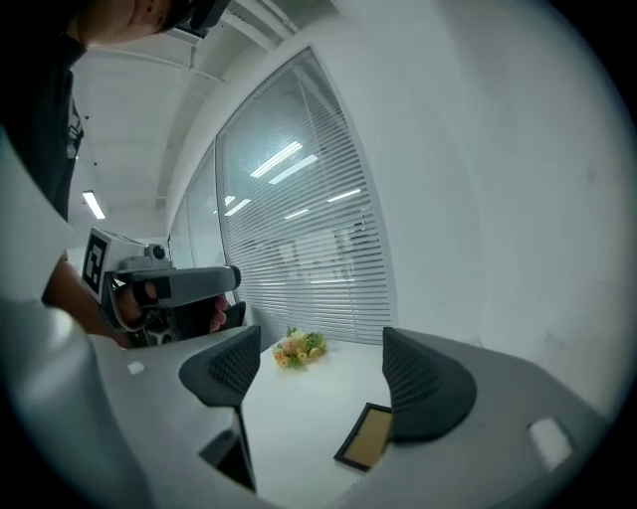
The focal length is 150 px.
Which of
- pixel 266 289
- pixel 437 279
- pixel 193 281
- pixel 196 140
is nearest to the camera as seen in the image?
pixel 193 281

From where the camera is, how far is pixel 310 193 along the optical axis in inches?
24.58

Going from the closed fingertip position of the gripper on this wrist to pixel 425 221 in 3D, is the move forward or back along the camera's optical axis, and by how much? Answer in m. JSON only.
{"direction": "forward", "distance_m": 0.301}

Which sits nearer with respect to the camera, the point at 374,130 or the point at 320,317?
the point at 374,130

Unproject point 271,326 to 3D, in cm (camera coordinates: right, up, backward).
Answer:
(-30.3, -46.9, -88.3)

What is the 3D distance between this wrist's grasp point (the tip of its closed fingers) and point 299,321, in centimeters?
71.3

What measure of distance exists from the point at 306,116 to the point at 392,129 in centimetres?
43.3

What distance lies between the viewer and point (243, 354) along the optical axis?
0.064 m

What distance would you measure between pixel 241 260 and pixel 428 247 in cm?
104.0

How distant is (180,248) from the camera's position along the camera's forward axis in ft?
7.066

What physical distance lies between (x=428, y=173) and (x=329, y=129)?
434mm

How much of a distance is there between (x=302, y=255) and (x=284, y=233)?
0.496 ft

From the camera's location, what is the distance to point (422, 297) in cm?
43.2

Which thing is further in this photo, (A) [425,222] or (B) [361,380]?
(A) [425,222]

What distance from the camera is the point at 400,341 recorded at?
0.069m

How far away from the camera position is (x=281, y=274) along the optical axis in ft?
2.528

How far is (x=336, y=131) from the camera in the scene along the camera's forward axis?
521 mm

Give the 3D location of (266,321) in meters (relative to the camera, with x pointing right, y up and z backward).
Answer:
(-0.342, -0.448, -0.905)

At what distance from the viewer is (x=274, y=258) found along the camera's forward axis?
0.787 meters

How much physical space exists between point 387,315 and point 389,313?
0.042 feet

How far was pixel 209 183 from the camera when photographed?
1175 mm

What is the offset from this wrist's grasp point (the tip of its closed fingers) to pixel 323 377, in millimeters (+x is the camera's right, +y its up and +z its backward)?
(24, -335, -285)

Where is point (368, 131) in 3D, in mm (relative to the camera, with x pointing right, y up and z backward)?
(185, 451, -452)

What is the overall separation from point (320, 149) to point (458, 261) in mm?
663

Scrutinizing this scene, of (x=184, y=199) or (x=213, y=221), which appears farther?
(x=184, y=199)

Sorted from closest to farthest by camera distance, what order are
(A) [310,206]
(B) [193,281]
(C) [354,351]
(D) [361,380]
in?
(B) [193,281] < (D) [361,380] < (C) [354,351] < (A) [310,206]

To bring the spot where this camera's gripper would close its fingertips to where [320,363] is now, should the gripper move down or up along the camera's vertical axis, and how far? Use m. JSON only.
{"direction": "down", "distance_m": 0.335}
